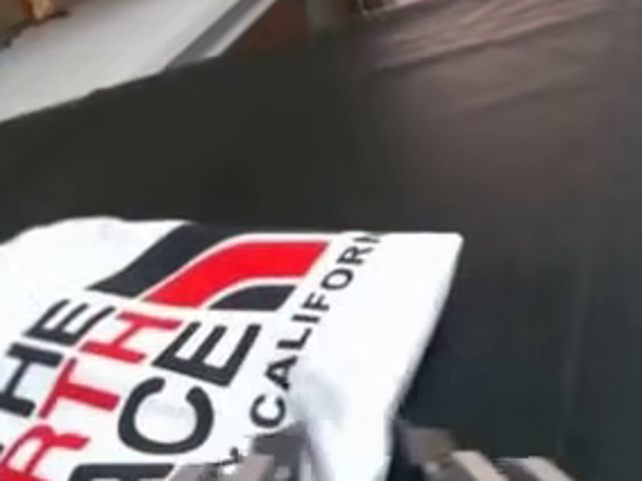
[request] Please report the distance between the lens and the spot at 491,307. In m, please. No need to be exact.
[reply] approx. 0.26 meters
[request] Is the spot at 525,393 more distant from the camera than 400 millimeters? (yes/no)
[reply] no
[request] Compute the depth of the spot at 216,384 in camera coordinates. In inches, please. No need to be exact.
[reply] approx. 10 inches
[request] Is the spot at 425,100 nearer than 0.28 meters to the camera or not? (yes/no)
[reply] no
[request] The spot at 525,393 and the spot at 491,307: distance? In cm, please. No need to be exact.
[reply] approx. 4 centimeters
